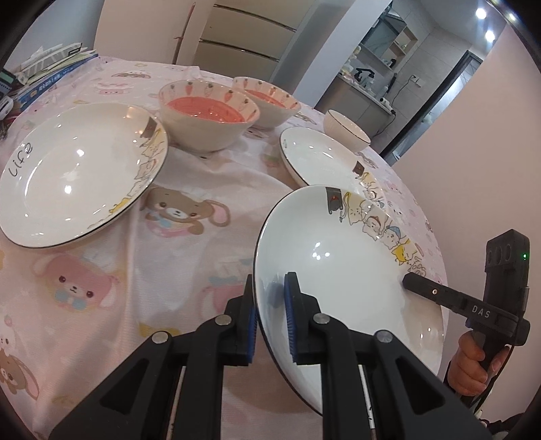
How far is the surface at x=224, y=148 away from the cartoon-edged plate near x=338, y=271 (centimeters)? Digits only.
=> 19
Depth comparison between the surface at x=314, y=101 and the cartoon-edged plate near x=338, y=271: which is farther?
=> surface at x=314, y=101
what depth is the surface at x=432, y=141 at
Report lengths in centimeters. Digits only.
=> 55
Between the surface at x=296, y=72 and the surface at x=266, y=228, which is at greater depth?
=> surface at x=296, y=72
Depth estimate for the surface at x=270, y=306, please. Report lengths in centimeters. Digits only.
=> 11
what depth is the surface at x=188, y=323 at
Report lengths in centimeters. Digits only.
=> 13
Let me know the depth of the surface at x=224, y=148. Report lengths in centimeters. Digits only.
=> 23
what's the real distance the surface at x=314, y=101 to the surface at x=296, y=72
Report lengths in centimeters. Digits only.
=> 28
